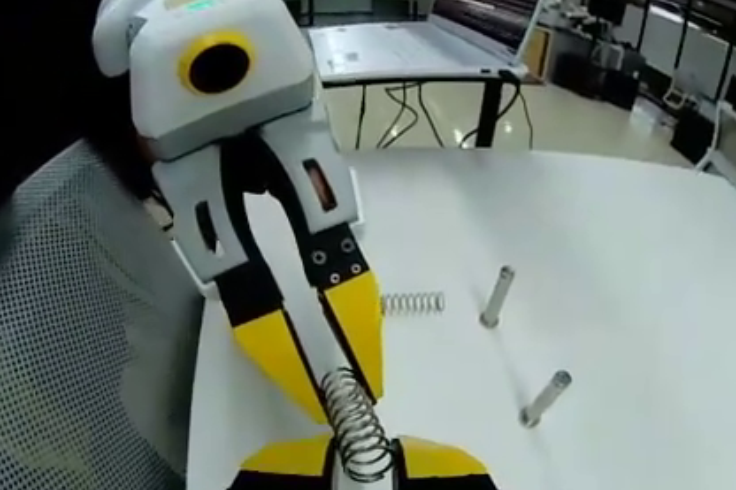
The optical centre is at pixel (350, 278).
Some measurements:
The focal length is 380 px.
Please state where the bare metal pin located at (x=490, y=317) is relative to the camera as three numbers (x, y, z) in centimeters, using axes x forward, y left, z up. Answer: 29.2, -10.9, -3.3
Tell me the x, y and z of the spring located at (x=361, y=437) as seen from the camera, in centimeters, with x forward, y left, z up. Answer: 11.4, -0.1, -5.2
